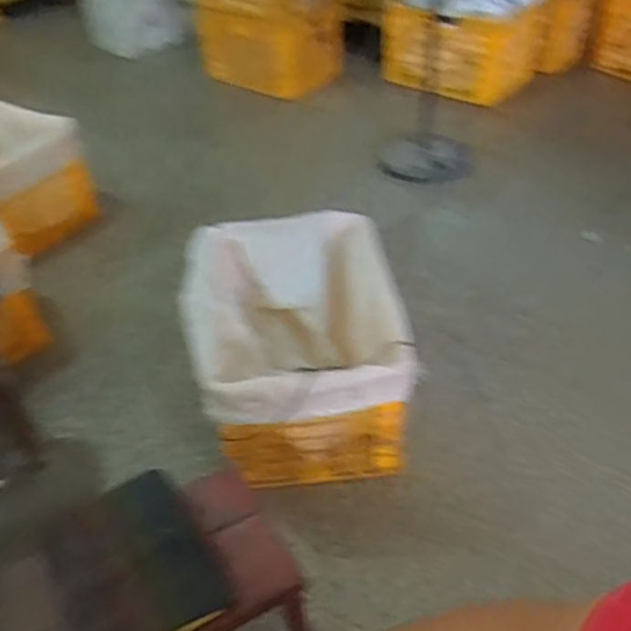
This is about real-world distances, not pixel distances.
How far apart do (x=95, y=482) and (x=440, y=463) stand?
97.4cm

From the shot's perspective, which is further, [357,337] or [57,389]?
[57,389]

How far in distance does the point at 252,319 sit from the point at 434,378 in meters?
0.588

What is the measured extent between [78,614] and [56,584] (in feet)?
0.220

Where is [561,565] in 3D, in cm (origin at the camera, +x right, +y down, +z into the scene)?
(62.3, 63.3, 159.9)

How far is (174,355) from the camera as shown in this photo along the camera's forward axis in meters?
2.155

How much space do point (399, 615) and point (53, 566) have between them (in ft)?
2.531

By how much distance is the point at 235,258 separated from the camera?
6.239 ft

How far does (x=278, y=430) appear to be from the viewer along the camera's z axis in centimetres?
162.2

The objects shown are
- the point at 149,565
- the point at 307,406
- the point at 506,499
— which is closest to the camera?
the point at 149,565

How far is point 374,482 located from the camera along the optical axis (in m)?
1.659

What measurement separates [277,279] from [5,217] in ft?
4.711

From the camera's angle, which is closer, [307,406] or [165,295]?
[307,406]

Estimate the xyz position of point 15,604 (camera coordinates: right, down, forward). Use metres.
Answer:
(-0.541, 0.520, 1.107)

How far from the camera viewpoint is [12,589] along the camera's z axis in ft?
3.657

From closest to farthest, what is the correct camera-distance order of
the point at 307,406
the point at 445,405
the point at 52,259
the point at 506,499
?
the point at 307,406
the point at 506,499
the point at 445,405
the point at 52,259

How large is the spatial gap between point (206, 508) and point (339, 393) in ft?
1.424

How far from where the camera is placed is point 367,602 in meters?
1.433

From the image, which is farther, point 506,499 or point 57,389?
point 57,389

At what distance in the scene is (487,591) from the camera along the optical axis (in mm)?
1568

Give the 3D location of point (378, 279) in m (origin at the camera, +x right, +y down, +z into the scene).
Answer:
(0.172, -0.097, 1.745)

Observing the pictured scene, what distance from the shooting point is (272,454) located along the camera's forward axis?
164.8 centimetres

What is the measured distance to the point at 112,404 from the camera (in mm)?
1971
